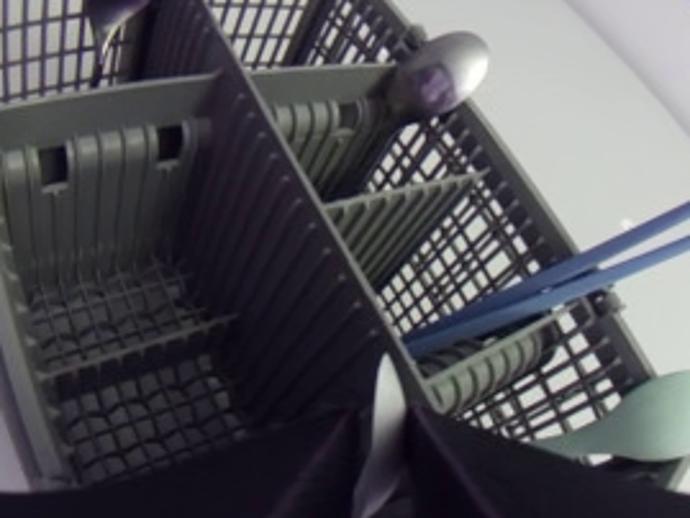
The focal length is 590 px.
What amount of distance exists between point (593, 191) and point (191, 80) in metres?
0.35

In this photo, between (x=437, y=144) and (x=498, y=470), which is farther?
(x=437, y=144)

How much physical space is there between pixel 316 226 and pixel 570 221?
29.2cm

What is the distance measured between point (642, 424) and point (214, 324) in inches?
5.09

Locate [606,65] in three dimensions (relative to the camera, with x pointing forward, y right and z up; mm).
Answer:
(567, 283, 214)

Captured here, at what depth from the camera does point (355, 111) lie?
7.79 inches

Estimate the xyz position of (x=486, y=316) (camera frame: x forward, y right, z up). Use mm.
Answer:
(168, 41, -17)

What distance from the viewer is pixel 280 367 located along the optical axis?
16.3 centimetres

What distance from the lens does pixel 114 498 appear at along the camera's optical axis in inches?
1.97

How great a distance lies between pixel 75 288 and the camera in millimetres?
189

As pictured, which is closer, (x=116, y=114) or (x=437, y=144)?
(x=116, y=114)

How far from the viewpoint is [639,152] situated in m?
0.49

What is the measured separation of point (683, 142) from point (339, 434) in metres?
0.62

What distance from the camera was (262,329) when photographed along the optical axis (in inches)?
6.54

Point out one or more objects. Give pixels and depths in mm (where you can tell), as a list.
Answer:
- thin silvery handle [386, 462]
- pale-green spoon [670, 421]: 138 mm

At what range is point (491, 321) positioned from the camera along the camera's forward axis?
168 millimetres

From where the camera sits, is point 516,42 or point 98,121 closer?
point 98,121

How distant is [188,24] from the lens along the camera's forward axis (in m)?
0.17
